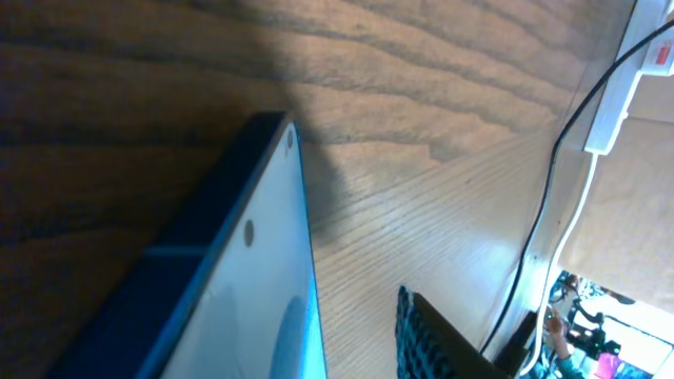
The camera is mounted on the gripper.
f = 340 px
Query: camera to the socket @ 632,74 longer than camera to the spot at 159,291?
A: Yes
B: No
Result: A
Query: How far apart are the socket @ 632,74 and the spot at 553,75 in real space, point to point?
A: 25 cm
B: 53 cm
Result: A
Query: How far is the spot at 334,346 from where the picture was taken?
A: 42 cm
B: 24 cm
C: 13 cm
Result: C
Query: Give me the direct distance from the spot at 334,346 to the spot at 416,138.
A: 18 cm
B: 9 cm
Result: B
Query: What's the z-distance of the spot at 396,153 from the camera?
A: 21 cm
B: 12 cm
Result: B
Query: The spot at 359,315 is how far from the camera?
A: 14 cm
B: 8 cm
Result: A
